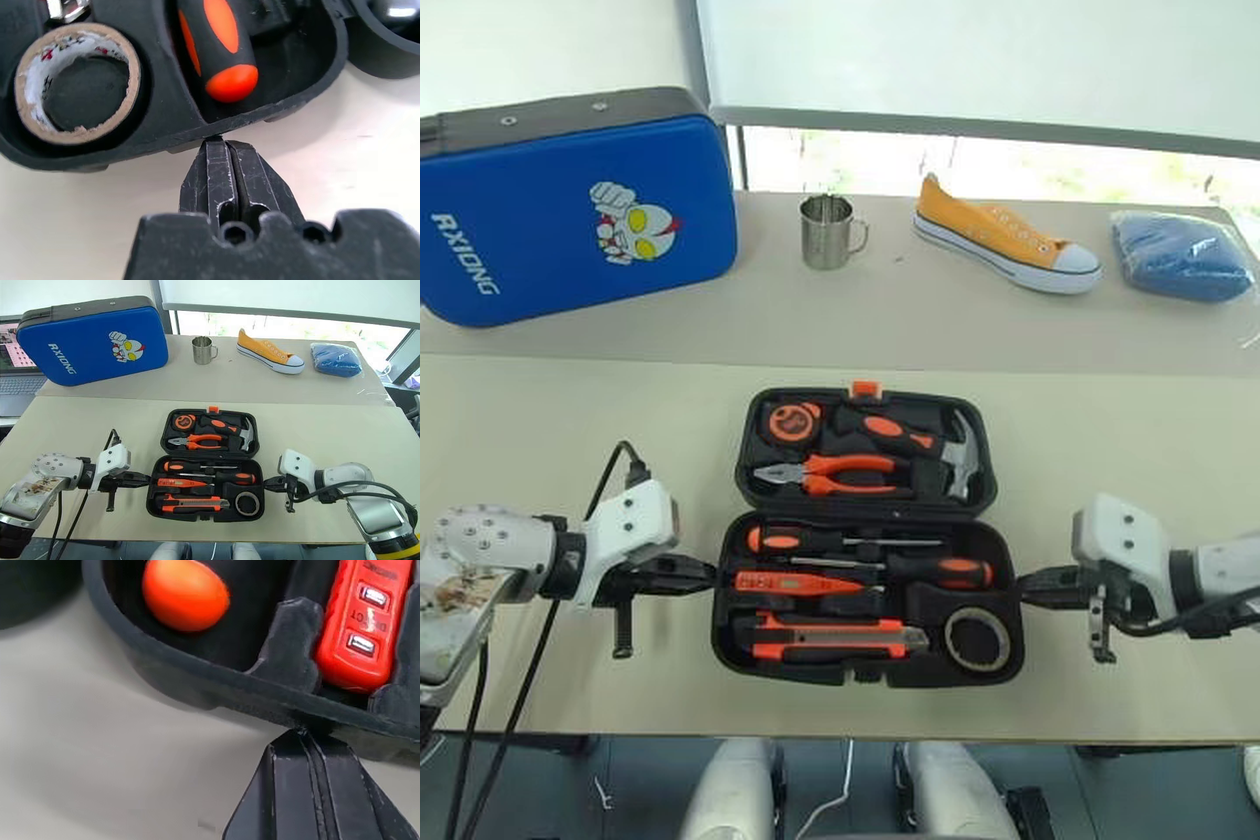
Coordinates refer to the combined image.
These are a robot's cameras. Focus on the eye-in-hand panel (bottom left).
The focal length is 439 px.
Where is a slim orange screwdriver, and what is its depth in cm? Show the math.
Pixel: (377, 578)
Edge pixels: (339, 563), (409, 577)
Size in pixels = sqrt((409 - 339)^2 + (577 - 563)^2) = 71 px
Real size: about 1.8 cm
Distance = focal length * real size / size in pixels = 439 * 1.8 / 71 = 11.1 cm
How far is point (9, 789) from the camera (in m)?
0.098
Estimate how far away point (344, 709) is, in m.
0.087
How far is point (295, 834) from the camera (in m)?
0.061
